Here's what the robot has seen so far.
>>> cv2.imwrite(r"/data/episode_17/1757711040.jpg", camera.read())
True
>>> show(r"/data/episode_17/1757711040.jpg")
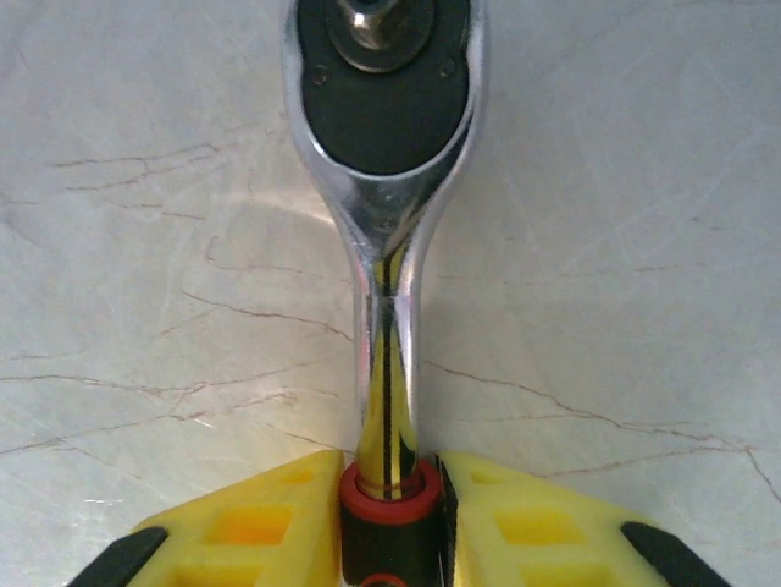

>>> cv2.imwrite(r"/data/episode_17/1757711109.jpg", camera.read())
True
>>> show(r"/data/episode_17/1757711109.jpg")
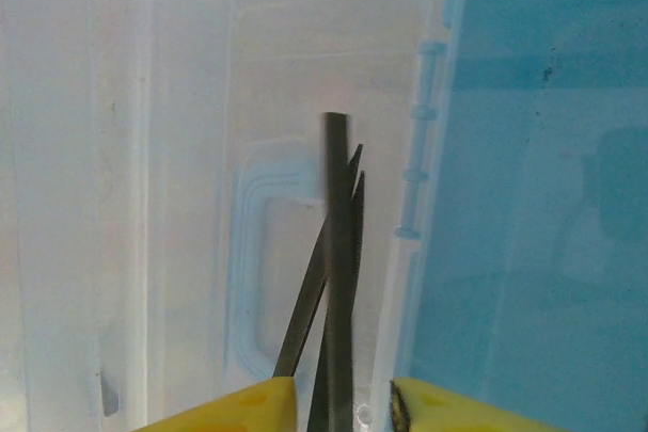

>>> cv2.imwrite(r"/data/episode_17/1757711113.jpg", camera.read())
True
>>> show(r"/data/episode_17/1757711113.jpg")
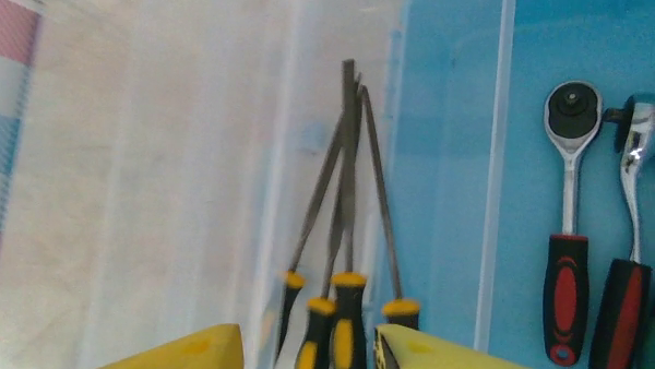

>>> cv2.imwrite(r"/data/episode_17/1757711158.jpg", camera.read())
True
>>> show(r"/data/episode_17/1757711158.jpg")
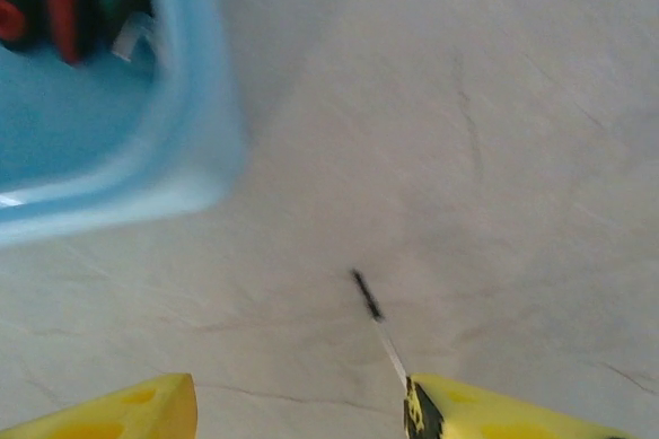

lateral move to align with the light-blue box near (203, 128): Left by 1.6 cm
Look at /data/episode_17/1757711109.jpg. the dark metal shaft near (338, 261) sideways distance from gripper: Left by 0.1 cm
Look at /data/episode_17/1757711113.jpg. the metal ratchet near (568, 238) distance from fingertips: 18.5 cm
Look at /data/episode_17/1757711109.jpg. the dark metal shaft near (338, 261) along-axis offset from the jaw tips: 2.4 cm
